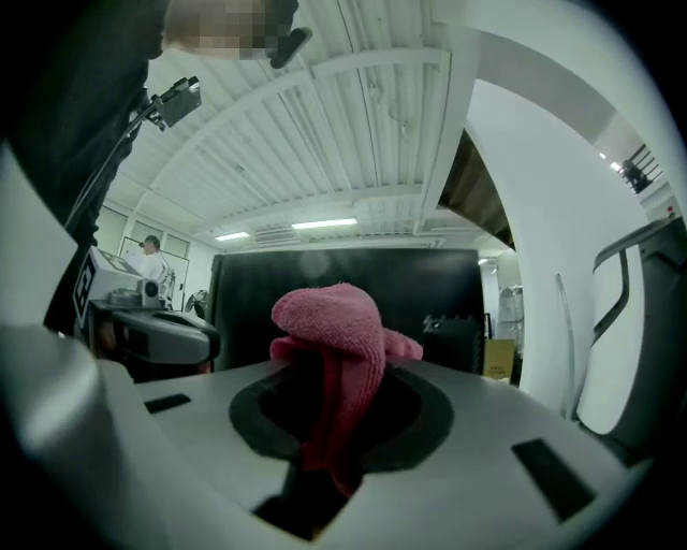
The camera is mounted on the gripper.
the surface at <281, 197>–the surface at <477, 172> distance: 118.9 inches.
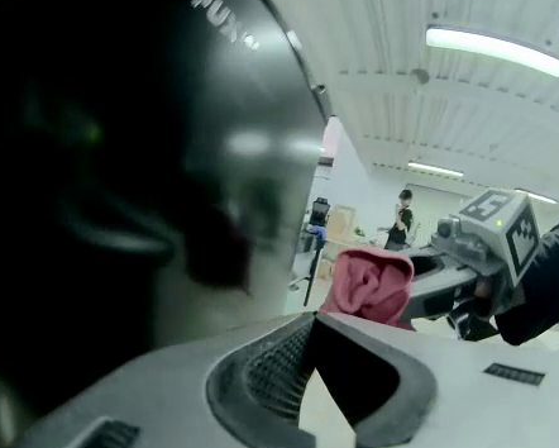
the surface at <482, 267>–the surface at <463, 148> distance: 171.5 inches.
